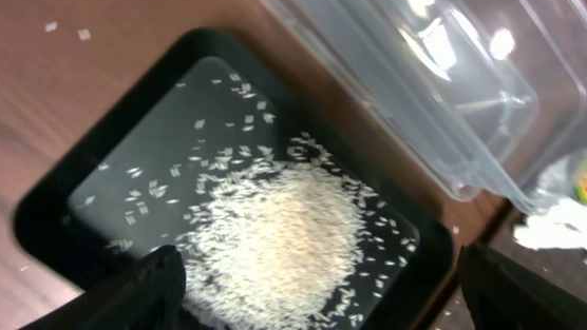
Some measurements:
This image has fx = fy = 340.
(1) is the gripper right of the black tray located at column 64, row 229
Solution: Yes
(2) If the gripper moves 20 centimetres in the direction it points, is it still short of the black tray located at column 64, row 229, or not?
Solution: No
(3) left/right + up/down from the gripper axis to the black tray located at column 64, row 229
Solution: Left by 18.1 centimetres, then down by 9.1 centimetres
